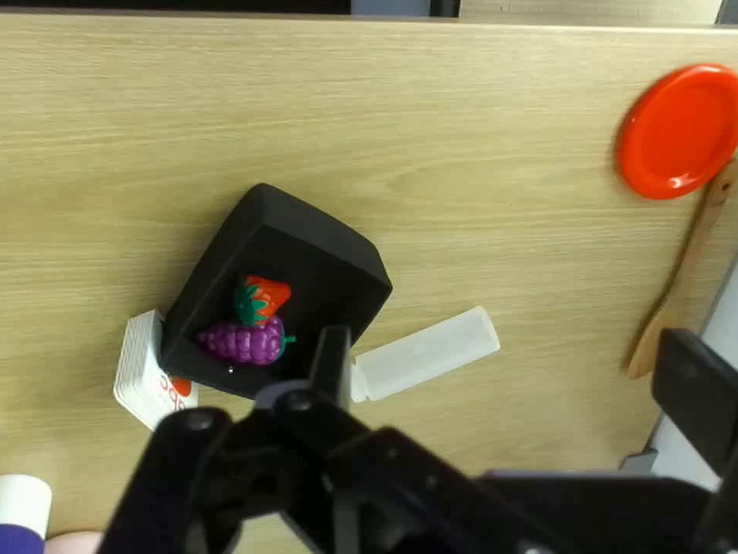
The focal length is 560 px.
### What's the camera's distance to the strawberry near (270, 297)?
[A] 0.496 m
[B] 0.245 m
[A] 0.496 m

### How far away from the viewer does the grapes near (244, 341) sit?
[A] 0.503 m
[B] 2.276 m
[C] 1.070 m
[A] 0.503 m

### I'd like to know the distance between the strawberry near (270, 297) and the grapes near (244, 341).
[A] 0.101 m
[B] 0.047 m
[B] 0.047 m

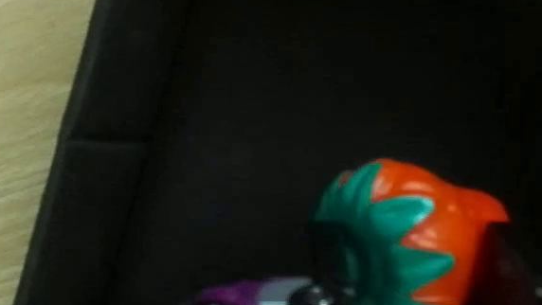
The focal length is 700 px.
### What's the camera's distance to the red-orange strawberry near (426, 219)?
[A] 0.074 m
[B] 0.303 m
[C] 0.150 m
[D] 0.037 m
[C] 0.150 m

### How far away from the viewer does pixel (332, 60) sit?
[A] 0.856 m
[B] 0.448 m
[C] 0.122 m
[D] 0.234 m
[D] 0.234 m

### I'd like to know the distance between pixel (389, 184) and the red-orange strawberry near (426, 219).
0.012 m.

